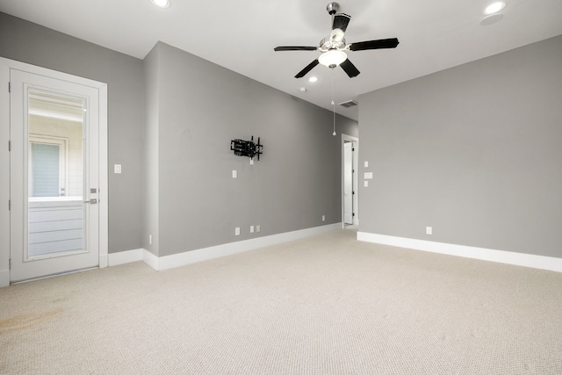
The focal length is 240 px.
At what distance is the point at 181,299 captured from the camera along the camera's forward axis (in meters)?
2.35

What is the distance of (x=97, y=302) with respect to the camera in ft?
7.52

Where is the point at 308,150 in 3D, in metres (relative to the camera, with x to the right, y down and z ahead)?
(0.63, -0.84, 5.45)

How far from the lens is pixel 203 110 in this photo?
3.64m

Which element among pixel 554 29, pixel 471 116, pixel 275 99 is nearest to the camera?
pixel 554 29

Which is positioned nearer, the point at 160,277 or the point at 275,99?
the point at 160,277

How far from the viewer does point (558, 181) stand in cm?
312

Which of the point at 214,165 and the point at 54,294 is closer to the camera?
the point at 54,294

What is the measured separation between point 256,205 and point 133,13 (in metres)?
3.10

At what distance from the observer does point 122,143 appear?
347cm

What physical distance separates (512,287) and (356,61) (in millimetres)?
3503

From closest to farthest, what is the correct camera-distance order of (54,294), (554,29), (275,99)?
1. (54,294)
2. (554,29)
3. (275,99)

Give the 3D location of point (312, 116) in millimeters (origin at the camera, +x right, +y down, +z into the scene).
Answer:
(728, -1660, 5555)

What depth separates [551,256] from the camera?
315 cm

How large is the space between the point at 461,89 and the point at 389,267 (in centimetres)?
309

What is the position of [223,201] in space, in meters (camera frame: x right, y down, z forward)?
(-0.94, 0.23, 3.88)

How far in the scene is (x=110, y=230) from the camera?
336cm

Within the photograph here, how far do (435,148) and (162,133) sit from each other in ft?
14.3

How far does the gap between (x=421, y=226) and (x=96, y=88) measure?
18.1 ft

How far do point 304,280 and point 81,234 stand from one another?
302 centimetres

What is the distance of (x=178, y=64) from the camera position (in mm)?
3373

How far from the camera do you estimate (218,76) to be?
12.5 feet

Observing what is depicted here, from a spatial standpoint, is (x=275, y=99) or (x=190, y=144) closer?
(x=190, y=144)
